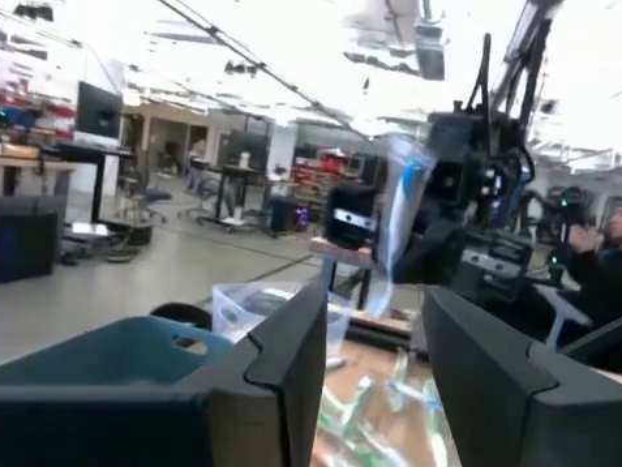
[request] Quick one: depth of the surface at (433,352)? Give it in metres.
[reply] 0.09 metres
[request] Distance of the surface at (541,369) from the lens? Give it in metres.
[reply] 0.06 metres
[request] Depth-wise, the surface at (107,150) or the surface at (227,198): which comes first?
[reply] the surface at (107,150)
[request] I want to know how far the surface at (573,163) is from the camera. Give it in metres.
[reply] 4.58 metres
[request] How far back from the lens is the surface at (254,354)? Give it in metres.
[reply] 0.07 metres
